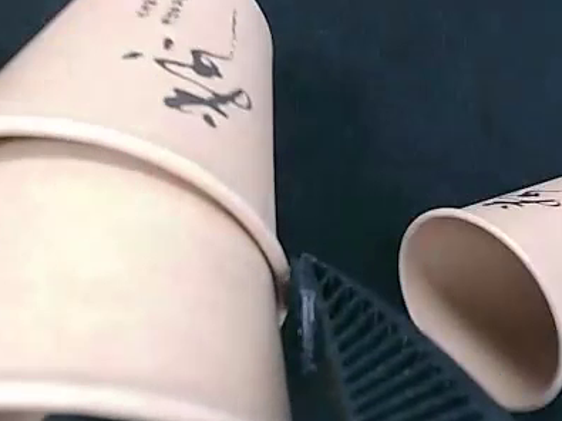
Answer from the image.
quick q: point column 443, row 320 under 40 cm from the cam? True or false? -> true
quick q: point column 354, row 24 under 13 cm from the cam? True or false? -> false
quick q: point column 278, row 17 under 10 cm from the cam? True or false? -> false
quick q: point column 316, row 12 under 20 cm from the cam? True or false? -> false
